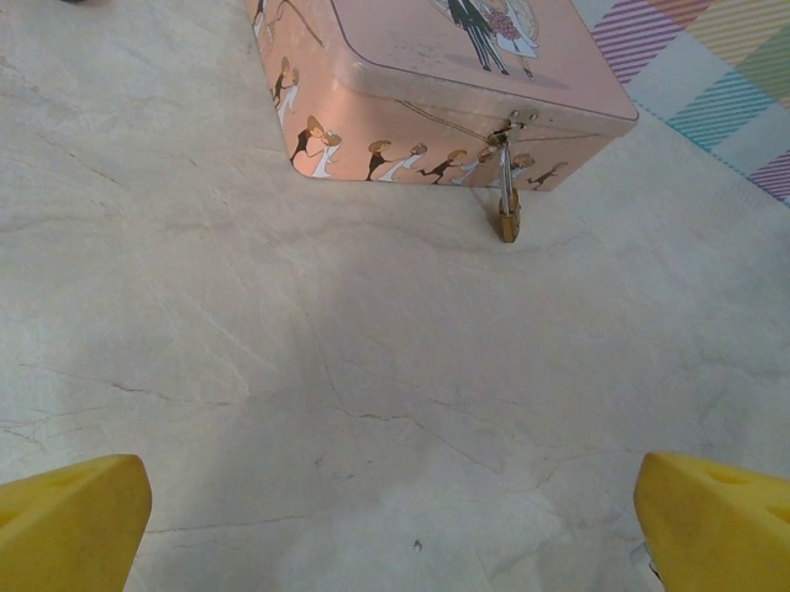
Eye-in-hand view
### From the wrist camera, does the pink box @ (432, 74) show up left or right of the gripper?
Right

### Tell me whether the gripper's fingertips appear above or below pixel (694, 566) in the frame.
Above

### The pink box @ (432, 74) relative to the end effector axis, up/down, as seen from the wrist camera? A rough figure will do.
Up 0.07 m

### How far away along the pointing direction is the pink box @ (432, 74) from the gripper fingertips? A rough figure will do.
0.20 m

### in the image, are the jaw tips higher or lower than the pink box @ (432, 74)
Lower

